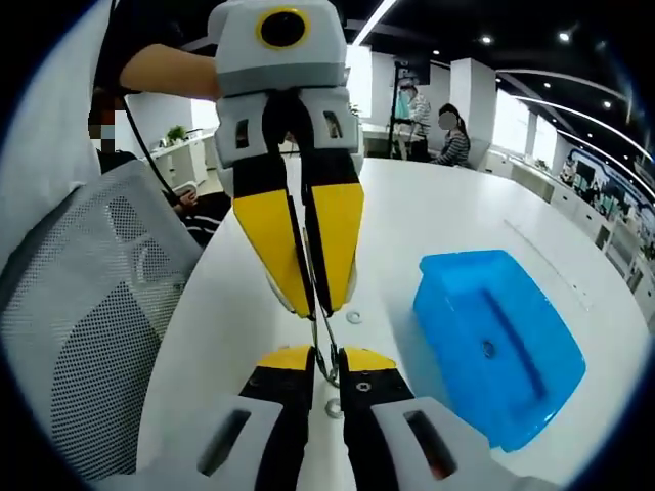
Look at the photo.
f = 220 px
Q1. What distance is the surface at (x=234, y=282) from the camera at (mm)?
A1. 214mm

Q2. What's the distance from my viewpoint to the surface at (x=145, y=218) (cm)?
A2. 19.0cm

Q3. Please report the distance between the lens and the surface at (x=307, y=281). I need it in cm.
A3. 7.2cm

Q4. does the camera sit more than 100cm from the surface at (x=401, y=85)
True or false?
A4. true

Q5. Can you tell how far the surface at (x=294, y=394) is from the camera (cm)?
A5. 6.2cm

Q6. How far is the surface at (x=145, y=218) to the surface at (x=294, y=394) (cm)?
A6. 26.0cm

